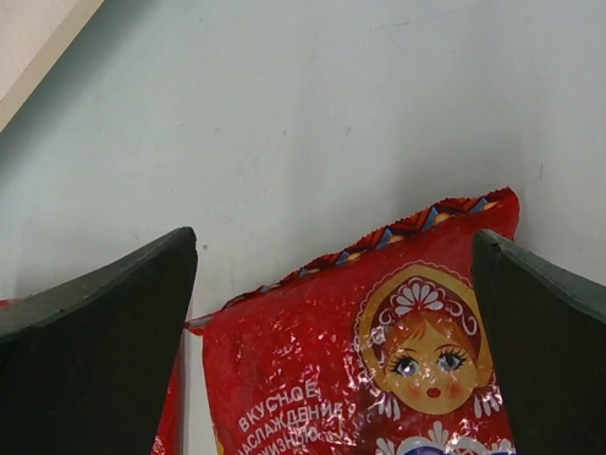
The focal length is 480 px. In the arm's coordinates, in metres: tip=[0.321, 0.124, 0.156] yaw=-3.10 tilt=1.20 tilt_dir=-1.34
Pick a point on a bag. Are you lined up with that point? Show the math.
Bag: pixel (350, 368)
Spot straight below the gripper: (422, 266)
Offset right in the image: about -0.037 m
Offset up in the image: about -0.049 m
Image right, in the arm's axes = (cos(yaw), sin(yaw)) = (cos(-3.10), sin(-3.10)) = (-0.999, -0.042)
Image up, in the arm's axes = (-sin(yaw), cos(yaw)) = (0.042, -0.999)
Move = offset right * image right + offset up * image up = -0.037 * (-0.999, -0.042) + (-0.049) * (0.042, -0.999) = (0.035, 0.051) m
Goal = tip + move = (0.321, 0.124) + (0.035, 0.051) = (0.356, 0.175) m
Distance to move = sqrt(0.035^2 + 0.051^2) = 0.062 m
Lined up (within 0.02 m)? 0.062 >= 0.02, so no
